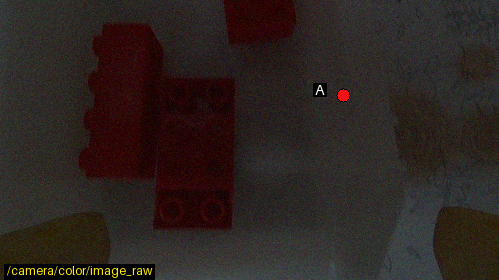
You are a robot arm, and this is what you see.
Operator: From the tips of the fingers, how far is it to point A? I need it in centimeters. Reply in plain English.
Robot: Close to 5.1 cm.
